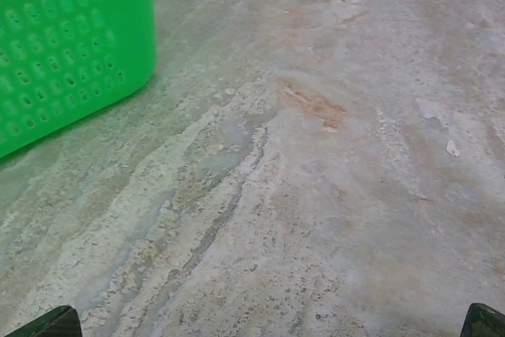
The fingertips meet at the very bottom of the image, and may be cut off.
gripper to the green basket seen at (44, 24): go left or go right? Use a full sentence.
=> Relative to my fingers, the green basket seen at (44, 24) is on my left.
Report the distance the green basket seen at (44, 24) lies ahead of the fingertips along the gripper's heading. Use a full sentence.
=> In the pointing direction, the distance still to close between the jaws and the green basket seen at (44, 24) is 4.1 in.
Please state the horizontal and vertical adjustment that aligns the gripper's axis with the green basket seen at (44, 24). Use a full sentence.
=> The in-plane displacement from the gripper axis to the green basket seen at (44, 24) amounts to 3.7 in left and 2.4 in up.
